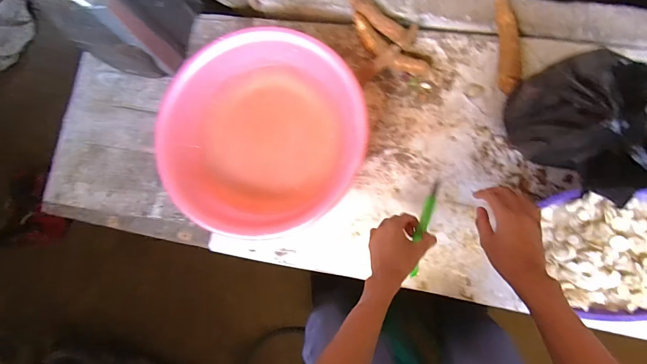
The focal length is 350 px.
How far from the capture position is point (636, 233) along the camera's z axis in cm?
60.6

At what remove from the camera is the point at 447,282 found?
2.298 feet

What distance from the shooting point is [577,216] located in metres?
0.624

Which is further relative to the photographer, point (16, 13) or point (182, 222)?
point (16, 13)

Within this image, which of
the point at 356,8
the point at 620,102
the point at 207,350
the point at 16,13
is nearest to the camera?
the point at 620,102

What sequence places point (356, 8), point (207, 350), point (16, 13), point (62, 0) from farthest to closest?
point (16, 13) → point (207, 350) → point (356, 8) → point (62, 0)

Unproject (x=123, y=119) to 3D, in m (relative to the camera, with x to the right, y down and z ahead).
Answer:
(-0.477, -0.150, 0.841)

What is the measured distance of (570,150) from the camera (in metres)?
0.502

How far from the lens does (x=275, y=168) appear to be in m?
0.786

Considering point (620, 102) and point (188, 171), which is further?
point (188, 171)

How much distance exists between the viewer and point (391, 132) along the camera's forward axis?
756 millimetres

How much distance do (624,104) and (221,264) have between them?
1.299 meters

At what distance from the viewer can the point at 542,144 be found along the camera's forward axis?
0.557 metres

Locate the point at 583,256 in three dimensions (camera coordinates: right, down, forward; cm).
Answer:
(44.0, 12.6, 59.6)

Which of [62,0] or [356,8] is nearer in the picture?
[62,0]

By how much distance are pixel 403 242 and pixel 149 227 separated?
0.608 meters

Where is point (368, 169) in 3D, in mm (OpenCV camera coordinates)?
(96, -26, 754)

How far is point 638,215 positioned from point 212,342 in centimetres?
131.1

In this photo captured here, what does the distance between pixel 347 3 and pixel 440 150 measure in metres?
0.394

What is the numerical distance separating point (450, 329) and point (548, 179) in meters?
0.381

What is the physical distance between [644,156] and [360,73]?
1.680 feet

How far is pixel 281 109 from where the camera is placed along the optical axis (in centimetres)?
79.8

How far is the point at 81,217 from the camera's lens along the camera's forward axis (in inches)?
34.48
